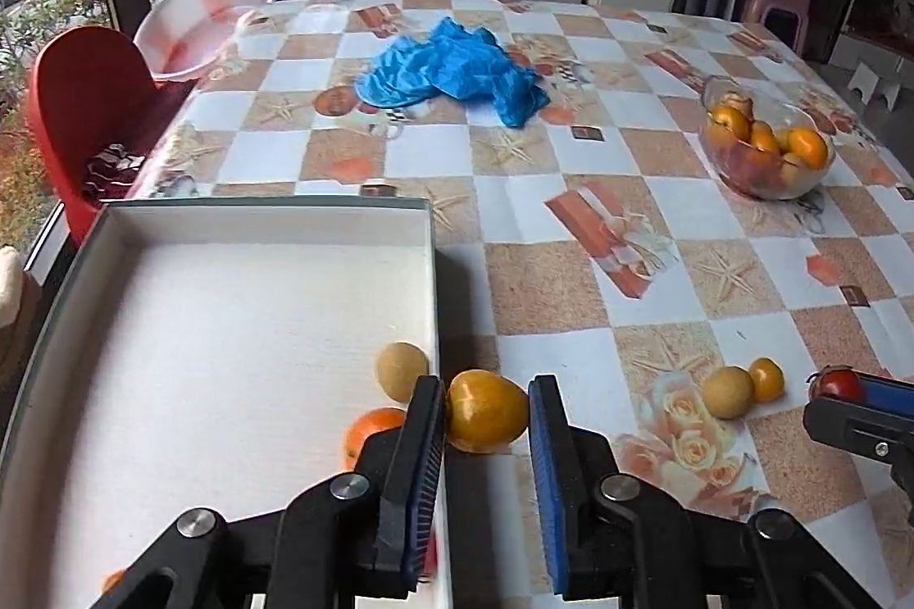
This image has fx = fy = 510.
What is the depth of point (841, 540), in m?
0.181
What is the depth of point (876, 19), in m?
1.803
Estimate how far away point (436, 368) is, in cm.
20.7
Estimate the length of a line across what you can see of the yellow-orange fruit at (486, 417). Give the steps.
Physical size ≈ 2.0 cm
Endpoints: (486, 370), (486, 453)
Apparent size = 453 - 370 = 83 px
